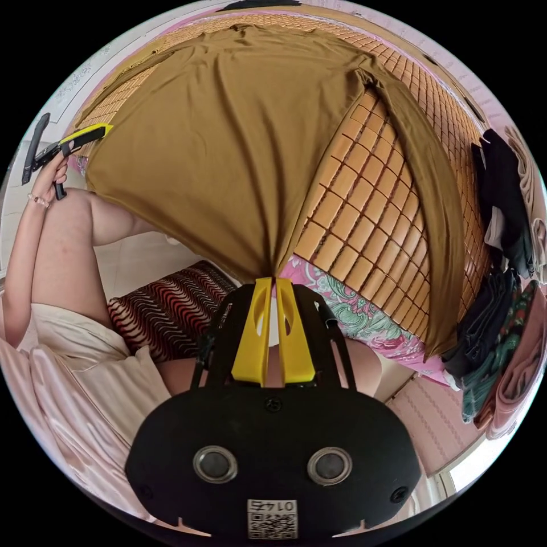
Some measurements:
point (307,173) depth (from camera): 0.14m
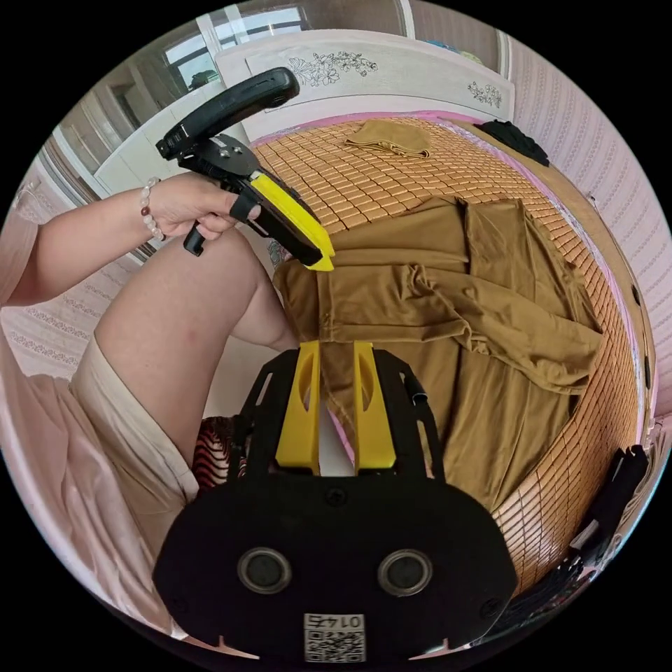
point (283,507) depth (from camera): 0.04m
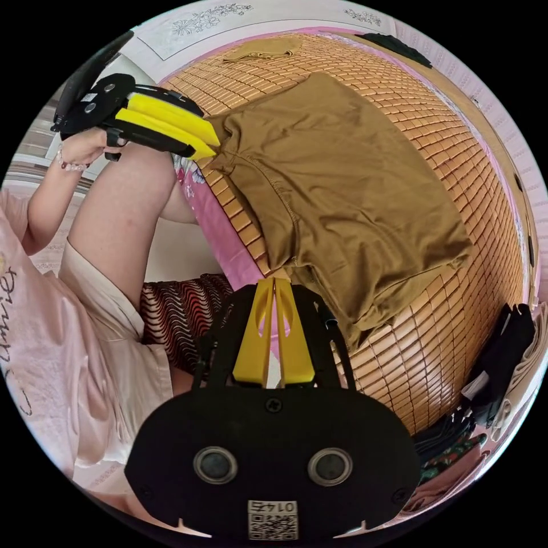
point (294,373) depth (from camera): 0.06m
